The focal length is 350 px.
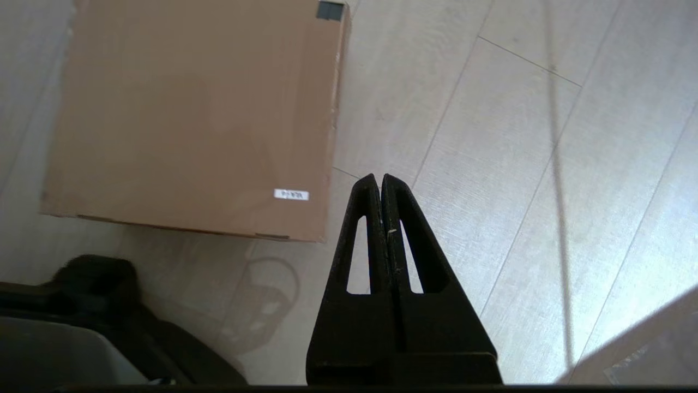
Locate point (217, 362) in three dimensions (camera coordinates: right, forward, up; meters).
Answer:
(-0.214, 0.557, -0.262)

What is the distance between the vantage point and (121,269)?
52.4cm

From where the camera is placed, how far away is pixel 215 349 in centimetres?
57.9

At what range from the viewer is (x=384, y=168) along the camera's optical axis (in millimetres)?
555

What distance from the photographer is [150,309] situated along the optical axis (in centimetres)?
56.4

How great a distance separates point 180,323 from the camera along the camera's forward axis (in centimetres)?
57.3

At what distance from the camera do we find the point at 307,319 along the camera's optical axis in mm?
590

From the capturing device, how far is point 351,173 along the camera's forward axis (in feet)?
1.81

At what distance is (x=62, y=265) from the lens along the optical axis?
545 millimetres
